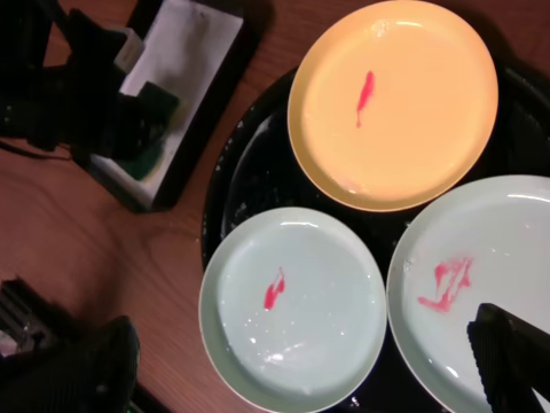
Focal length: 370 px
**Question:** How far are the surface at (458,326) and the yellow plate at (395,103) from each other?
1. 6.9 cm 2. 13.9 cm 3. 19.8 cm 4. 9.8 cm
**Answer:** 3

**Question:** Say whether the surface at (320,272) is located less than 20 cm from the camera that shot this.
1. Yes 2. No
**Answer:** 2

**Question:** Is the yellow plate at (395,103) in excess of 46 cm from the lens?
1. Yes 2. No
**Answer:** 2

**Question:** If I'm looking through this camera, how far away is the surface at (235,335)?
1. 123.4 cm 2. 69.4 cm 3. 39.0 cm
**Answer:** 3

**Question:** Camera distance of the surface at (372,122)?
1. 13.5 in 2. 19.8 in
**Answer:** 1

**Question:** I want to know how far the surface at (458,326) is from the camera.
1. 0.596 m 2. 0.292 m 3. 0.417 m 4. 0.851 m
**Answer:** 2

